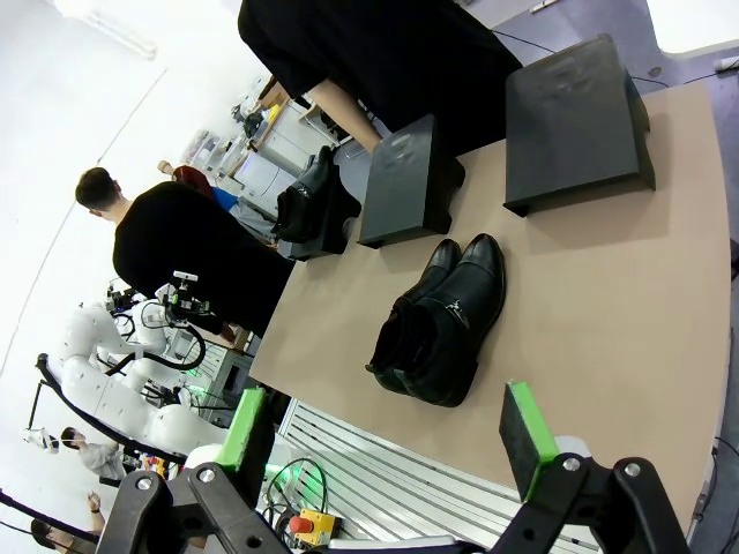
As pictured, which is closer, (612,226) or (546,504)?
(546,504)

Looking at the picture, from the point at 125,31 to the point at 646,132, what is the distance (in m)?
5.507

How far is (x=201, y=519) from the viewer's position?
0.337 feet

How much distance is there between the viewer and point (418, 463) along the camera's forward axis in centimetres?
74.7

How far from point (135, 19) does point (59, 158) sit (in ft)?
6.251

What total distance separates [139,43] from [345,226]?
4.797 meters

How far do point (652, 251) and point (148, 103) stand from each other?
5387 mm

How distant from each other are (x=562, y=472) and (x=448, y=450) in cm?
46.6

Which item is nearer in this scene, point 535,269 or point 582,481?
point 582,481

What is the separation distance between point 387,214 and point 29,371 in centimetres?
508.8

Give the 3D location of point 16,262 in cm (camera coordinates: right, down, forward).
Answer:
(-419.2, -27.1, 368.1)

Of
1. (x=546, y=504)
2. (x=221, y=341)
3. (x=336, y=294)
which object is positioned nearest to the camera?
(x=546, y=504)

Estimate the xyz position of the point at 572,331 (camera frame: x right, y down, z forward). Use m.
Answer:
(0.248, 0.057, 0.473)

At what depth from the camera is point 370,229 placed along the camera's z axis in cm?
88.3

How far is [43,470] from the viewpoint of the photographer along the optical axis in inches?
113.19

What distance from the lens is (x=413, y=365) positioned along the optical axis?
539 mm

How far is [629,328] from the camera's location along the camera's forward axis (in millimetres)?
411

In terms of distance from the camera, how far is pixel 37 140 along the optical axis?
368.2 cm

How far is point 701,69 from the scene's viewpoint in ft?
3.937

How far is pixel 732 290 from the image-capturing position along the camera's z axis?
1.091 feet

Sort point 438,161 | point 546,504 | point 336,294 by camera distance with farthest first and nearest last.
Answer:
point 336,294 → point 438,161 → point 546,504

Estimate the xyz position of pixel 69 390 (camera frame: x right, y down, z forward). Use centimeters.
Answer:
(-69.3, 24.3, 76.8)

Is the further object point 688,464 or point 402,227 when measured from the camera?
point 402,227
